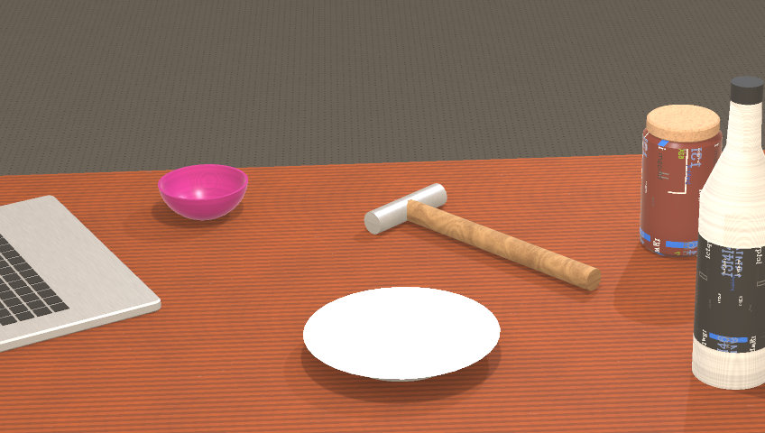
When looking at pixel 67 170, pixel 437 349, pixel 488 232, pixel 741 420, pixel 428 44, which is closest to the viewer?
pixel 741 420

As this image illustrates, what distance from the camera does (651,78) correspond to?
4752mm

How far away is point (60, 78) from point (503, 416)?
3215mm

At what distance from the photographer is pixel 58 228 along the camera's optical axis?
2208 millimetres

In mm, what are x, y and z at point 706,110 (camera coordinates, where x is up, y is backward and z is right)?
(116, -2112, 354)

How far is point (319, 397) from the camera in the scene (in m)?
1.864

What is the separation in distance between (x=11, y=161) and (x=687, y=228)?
2552mm

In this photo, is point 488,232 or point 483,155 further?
point 483,155

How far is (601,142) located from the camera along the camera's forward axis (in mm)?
4383

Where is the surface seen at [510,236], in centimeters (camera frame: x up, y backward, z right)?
(-2.2, -212.6, 14.0)

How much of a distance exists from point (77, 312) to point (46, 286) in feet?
0.243

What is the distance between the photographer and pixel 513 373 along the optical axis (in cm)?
189.9

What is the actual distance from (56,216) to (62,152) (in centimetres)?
220.2

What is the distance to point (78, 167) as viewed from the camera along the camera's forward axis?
432.9 centimetres

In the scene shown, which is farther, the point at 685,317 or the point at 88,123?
the point at 88,123

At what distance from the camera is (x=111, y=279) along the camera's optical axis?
2.085m

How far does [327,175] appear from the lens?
2.361 meters
